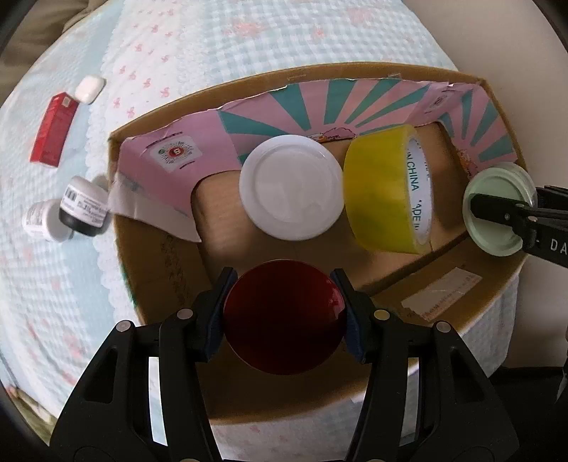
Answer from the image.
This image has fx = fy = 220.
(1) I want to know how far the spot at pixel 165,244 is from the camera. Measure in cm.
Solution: 11.9 cm.
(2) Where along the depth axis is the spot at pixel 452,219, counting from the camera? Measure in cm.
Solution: 18.9 cm.
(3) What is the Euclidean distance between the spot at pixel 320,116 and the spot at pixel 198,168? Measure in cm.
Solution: 10.3 cm.
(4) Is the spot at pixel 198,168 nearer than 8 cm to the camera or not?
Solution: Nope.
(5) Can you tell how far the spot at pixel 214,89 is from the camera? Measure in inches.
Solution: 3.9 in.
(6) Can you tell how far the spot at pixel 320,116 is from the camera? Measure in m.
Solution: 0.152 m.
